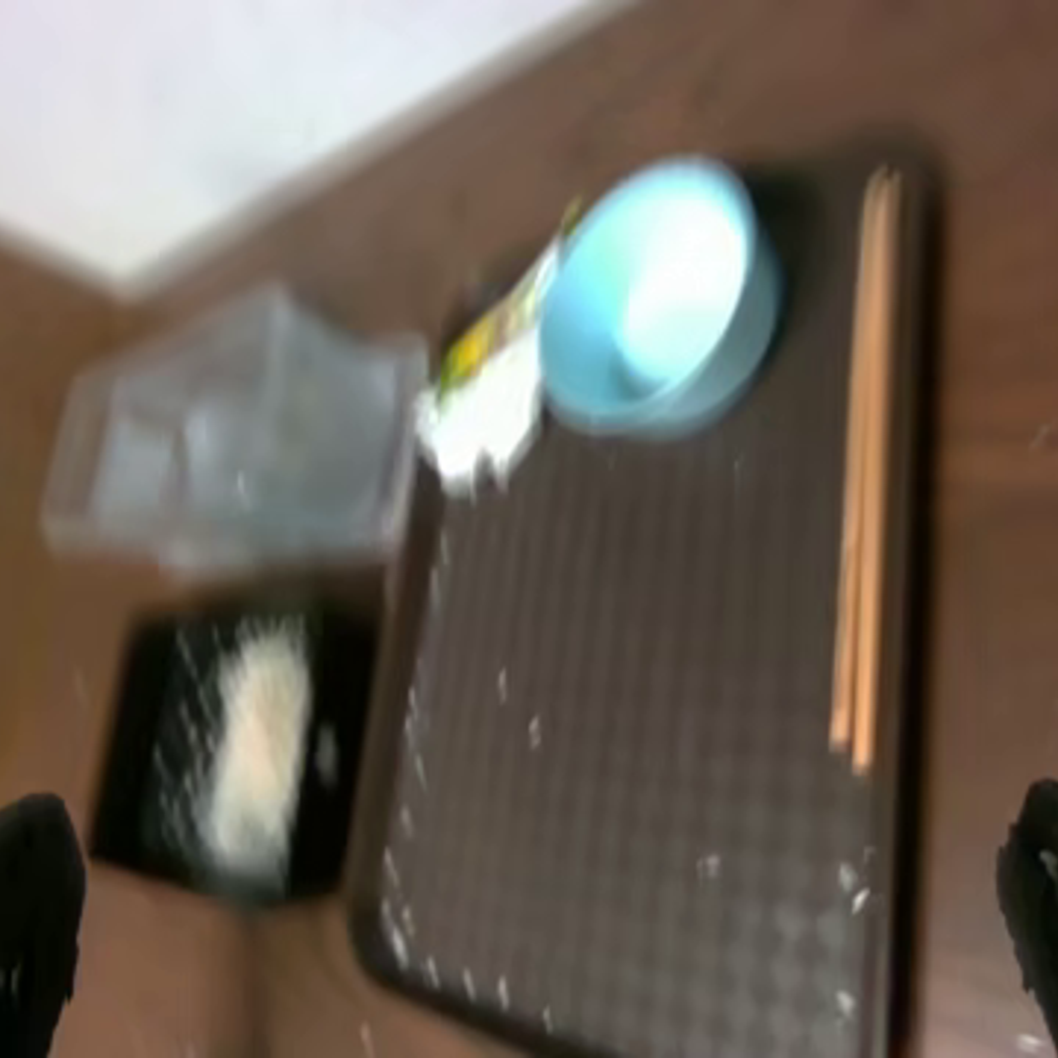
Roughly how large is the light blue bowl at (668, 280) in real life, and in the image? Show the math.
Actual size ≈ 12.4 cm
Opposite edges: (661, 163), (661, 433)
Size in the image = 433 − 163 = 270 px
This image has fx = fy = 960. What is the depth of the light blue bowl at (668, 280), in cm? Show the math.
Depth = focal length × actual size / size in the image = 960 × 12.4 / 270 = 44.1 cm
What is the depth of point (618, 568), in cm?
45.3
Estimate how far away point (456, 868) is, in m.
0.477
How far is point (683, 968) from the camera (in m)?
0.374
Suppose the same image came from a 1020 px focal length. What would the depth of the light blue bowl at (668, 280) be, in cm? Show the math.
Depth = focal length × actual size / size in the image = 1020 × 12.4 / 270 = 46.8 cm
